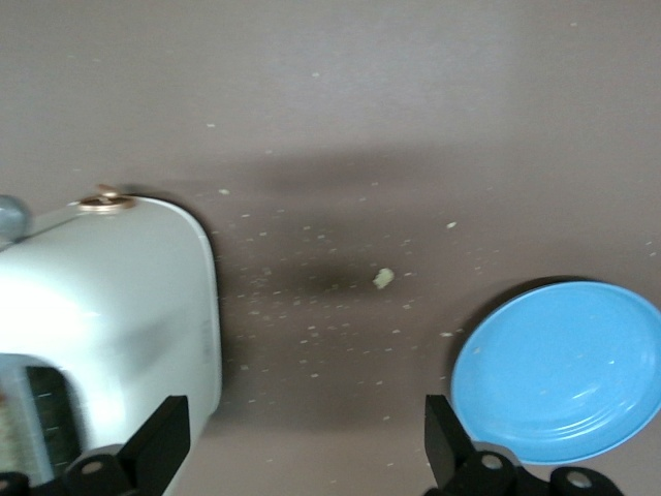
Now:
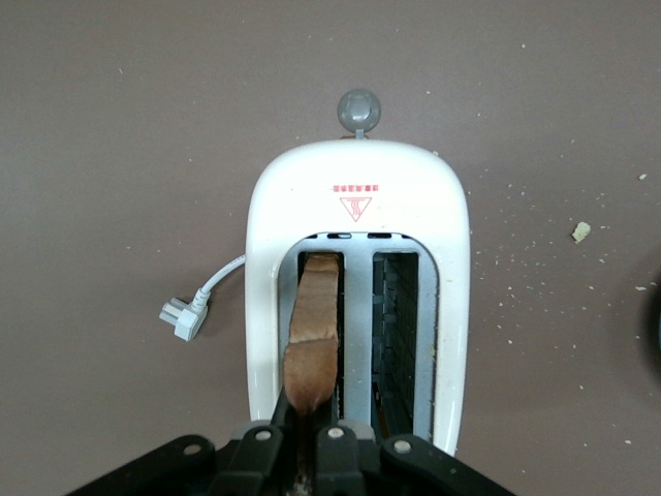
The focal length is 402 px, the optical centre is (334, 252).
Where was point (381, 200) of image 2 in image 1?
[2, 325]
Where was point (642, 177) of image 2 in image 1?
[451, 225]
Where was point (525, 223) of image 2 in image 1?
[324, 266]
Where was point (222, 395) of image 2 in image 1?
hidden
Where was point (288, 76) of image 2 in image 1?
[55, 103]
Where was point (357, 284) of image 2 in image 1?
[10, 394]
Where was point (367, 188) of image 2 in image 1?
out of view
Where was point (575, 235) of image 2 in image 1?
[378, 280]
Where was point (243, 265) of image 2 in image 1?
hidden
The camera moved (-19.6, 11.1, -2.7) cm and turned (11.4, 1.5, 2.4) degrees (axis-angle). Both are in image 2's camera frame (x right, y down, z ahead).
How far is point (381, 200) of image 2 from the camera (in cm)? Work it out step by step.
Same point in image 1: (2, 325)
Lens distortion: small
Without the rotation = (2, 325) rotated by (-11.4, -1.5, -2.4) degrees = (-33, 431)
Parallax in x = -33 - 381 = -414 px
Pixels from centre = -33 - 334 = -367 px
Depth = (focal length × move right - pixels from centre × move ahead) / parallax = (402 × (-19.6) - (-367) × (-2.7)) / (-414) = (-7879.2 - 990.9) / (-414) = -8870.1 / (-414) = 21.4 cm
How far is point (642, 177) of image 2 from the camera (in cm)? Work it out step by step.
Same point in image 1: (451, 225)
Lens distortion: small
Without the rotation = (451, 225) rotated by (-11.4, -1.5, -2.4) degrees = (441, 301)
Parallax in x = 441 - 642 = -201 px
Pixels from centre = 441 - 334 = 107 px
Depth = (focal length × move right - pixels from centre × move ahead) / parallax = (402 × (-19.6) - 107 × (-2.7)) / (-201) = (-7879.2 - (-288.9)) / (-201) = -7590.3 / (-201) = 37.8 cm
